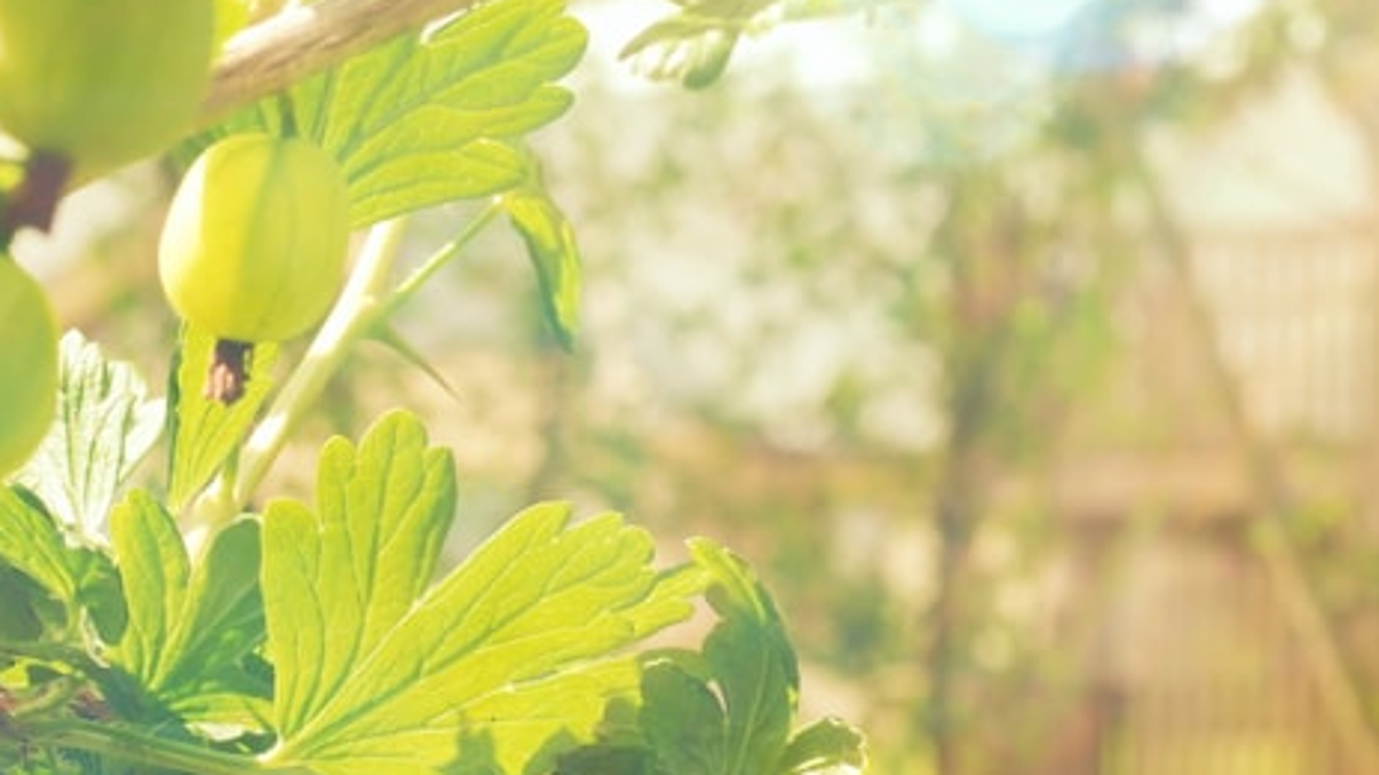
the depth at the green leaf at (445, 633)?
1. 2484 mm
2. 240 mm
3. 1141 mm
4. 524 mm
2.
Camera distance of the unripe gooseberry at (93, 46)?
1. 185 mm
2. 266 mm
1.
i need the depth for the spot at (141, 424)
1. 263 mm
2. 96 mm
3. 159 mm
1.
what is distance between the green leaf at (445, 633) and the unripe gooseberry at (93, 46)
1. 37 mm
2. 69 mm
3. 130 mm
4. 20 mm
2.
